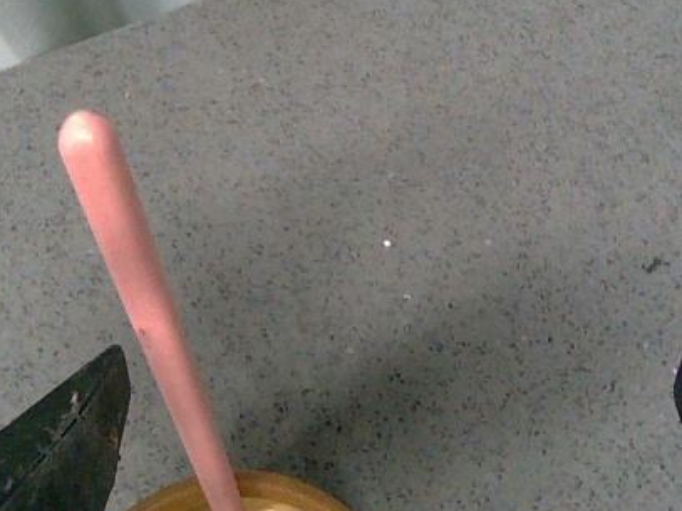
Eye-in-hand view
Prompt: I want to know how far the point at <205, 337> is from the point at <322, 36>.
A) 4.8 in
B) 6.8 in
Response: B)

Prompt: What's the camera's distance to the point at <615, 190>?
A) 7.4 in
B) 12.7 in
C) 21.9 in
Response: B)

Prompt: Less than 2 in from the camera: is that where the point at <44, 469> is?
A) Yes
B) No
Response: B)

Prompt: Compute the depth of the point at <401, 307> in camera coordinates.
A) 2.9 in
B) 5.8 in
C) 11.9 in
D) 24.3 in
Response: C)

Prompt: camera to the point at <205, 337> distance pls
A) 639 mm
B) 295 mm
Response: B)

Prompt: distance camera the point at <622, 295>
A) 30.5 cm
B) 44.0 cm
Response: A)

